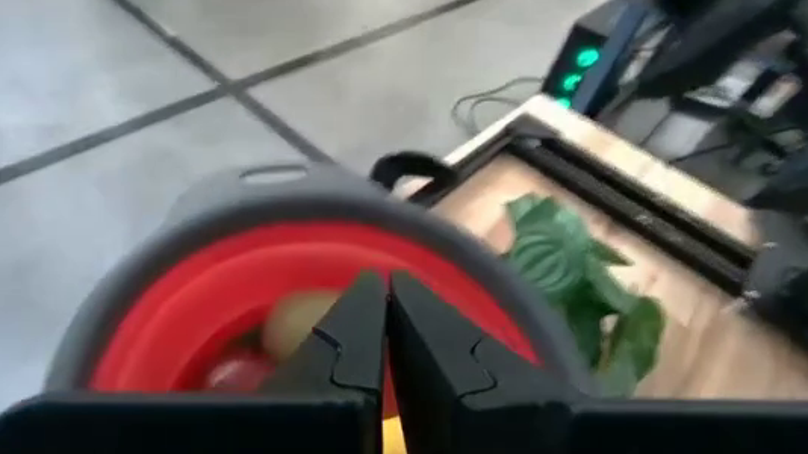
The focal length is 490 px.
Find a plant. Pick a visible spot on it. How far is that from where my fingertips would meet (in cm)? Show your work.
Where the fingertips would meet: at (384, 301), depth ≈ 11.0 cm
Plant: at (559, 258), depth ≈ 34.5 cm
Ahead = object depth − fingertip depth = 34.5 − 11.0 = 23.5 cm
Right of the fingertips ≈ 14.5 cm
Down from the fingertips ≈ 1.1 cm
Straight-line distance = √(ahead² + right² + down²) = √(23.5² + 14.5² + 1.1²) = 27.6 cm
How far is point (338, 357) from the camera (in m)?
0.07
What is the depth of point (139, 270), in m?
0.20
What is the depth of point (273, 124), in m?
1.99
